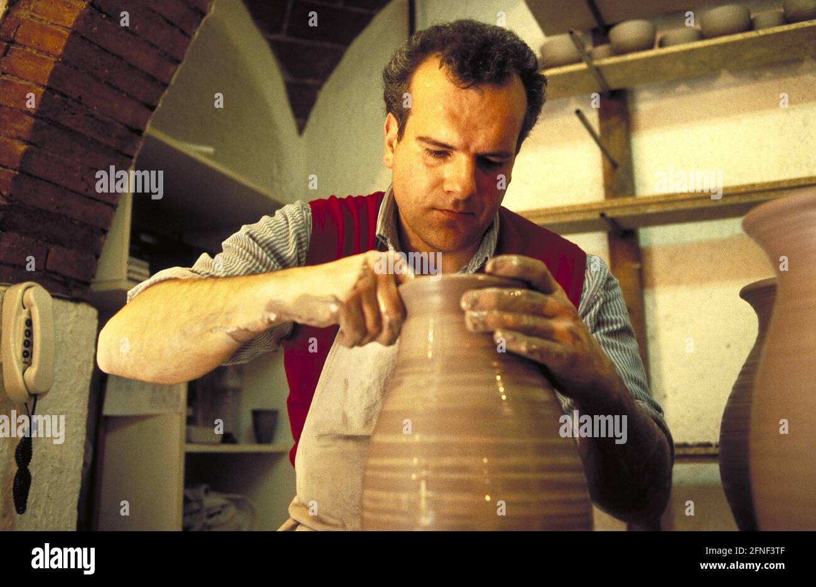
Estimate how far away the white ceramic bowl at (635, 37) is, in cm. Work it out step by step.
Edges: (608, 37), (655, 37)
Physical span ≈ 17.5 cm
Span in the image = 655 − 608 = 47 px
Focal length ≈ 710 px
Depth = focal length × physical span ÷ span in the image = 710 × 17.5 ÷ 47 = 264.4 cm
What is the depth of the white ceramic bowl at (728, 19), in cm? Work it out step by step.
Edges: (699, 24), (750, 15)
Physical span ≈ 18.4 cm
Span in the image = √((750 − 699)² + (24 − 15)²) = 52 px
Depth = focal length × physical span ÷ span in the image = 710 × 18.4 ÷ 52 = 251.2 cm
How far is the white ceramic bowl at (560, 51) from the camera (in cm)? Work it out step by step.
Edges: (539, 57), (577, 48)
Physical span ≈ 15.0 cm
Span in the image = √((577 − 539)² + (57 − 48)²) = 39 px
Depth = focal length × physical span ÷ span in the image = 710 × 15.0 ÷ 39 = 273.1 cm
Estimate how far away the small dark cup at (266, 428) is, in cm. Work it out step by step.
Edges: (265, 409), (265, 444)
Physical span ≈ 15.1 cm
Span in the image = 444 − 409 = 35 px
Depth = focal length × physical span ÷ span in the image = 710 × 15.1 ÷ 35 = 306.3 cm
